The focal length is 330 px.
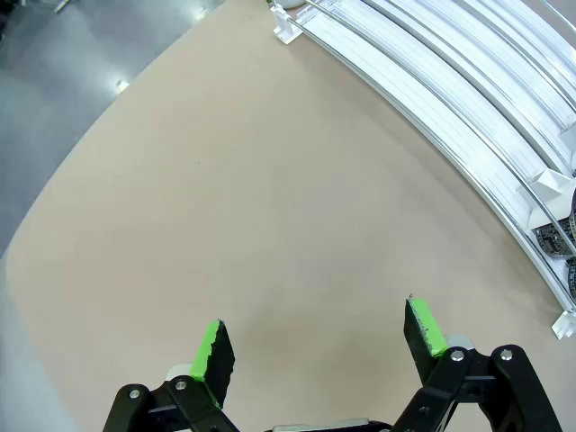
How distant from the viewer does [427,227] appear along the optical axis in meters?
0.23

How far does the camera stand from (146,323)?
0.898ft

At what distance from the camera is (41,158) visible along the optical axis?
149.3 centimetres

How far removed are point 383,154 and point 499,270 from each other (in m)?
0.13

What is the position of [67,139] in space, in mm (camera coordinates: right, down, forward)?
(-1204, -443, 1458)

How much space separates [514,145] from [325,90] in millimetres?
167

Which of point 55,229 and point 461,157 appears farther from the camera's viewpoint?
point 55,229

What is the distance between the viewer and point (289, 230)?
0.26 meters

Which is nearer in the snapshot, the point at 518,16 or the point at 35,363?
the point at 518,16

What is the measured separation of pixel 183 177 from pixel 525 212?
29.1cm

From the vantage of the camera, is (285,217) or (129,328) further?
(129,328)

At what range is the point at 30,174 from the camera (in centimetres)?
150.5

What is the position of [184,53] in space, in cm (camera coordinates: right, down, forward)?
(-10.8, -17.3, 29.7)

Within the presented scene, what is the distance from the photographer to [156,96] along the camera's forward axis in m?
0.30

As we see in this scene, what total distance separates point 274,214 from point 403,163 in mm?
109

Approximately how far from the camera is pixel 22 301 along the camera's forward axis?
0.32 metres

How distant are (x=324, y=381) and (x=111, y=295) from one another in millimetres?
217

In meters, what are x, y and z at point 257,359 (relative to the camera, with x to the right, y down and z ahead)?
(-0.024, 0.114, 0.249)

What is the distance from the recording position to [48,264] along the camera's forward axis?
311mm

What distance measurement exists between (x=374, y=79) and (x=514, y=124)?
12.7 cm

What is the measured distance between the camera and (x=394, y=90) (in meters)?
0.24
